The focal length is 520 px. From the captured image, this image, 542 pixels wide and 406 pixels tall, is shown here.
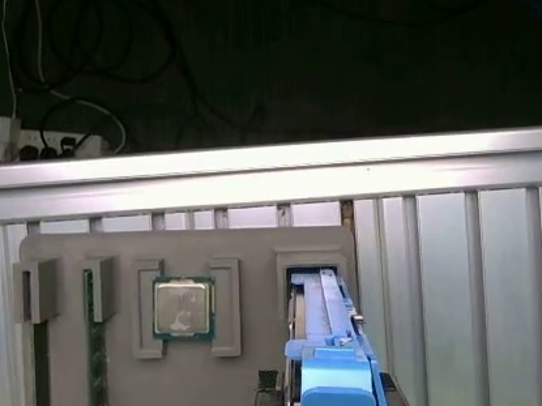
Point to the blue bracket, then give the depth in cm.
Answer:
(338, 396), 12.1 cm

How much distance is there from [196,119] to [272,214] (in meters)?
0.87

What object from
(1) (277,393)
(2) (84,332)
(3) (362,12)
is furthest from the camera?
(3) (362,12)

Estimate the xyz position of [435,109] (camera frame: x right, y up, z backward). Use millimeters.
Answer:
(371, 212, -1140)

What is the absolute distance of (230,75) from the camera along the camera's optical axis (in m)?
1.15

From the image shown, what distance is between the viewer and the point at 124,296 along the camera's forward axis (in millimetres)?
323

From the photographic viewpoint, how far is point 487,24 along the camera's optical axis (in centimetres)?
113.2

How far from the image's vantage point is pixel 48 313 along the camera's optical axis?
0.32 metres

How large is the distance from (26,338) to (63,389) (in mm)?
41

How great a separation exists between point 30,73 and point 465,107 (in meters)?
0.98

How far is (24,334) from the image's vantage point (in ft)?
1.05

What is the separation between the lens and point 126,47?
1165 mm

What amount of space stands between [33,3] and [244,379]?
3.758ft

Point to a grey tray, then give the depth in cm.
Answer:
(248,253), 32.3 cm

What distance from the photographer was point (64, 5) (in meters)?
1.17

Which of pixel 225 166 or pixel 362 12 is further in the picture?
pixel 362 12

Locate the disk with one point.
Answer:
(320,299)

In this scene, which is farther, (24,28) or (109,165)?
(24,28)

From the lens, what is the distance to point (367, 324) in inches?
12.98

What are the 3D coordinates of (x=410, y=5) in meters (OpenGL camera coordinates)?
(0.314, 0.444, -1.135)
